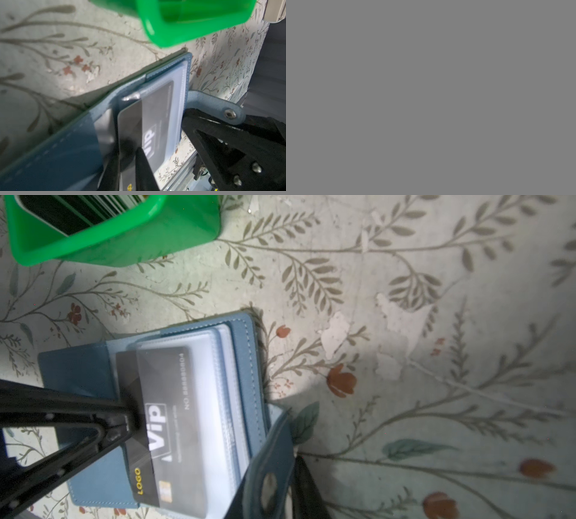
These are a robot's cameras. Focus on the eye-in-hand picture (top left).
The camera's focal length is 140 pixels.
(1) Relative to the gripper, how far over to the left or right is the dark card @ x=153, y=123?
Solution: 20 mm right
(2) How far from the camera would you say the dark card @ x=153, y=123 is?
(A) 206 mm
(B) 105 mm
(C) 406 mm
(D) 53 mm
Solution: (B) 105 mm
(3) In the gripper frame, what's the up/down move from the current aim to the dark card @ x=153, y=123?
Solution: 11 mm up
